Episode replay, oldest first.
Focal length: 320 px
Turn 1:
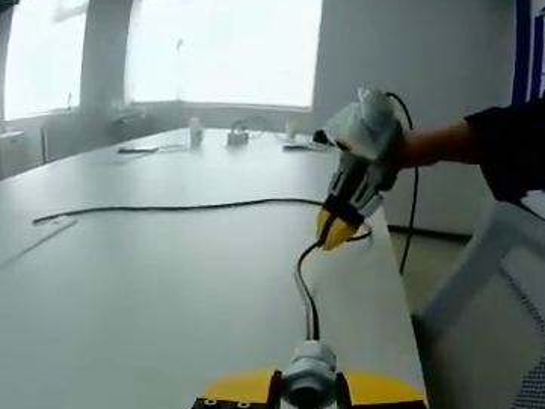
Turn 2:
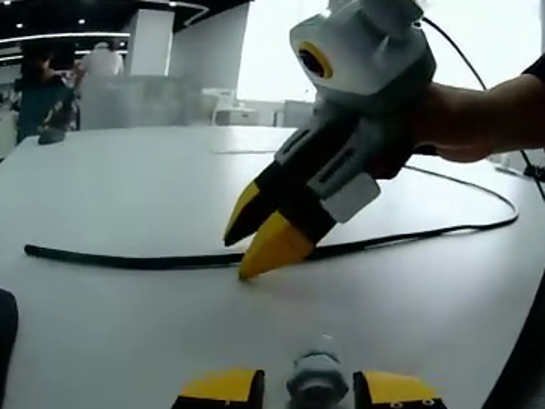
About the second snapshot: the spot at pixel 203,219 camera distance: 30 cm
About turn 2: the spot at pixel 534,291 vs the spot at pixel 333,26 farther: the spot at pixel 534,291
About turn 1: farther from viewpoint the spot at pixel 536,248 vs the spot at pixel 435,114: the spot at pixel 435,114
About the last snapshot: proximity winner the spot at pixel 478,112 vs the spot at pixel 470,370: the spot at pixel 470,370
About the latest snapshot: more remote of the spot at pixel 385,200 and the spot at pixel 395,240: the spot at pixel 385,200
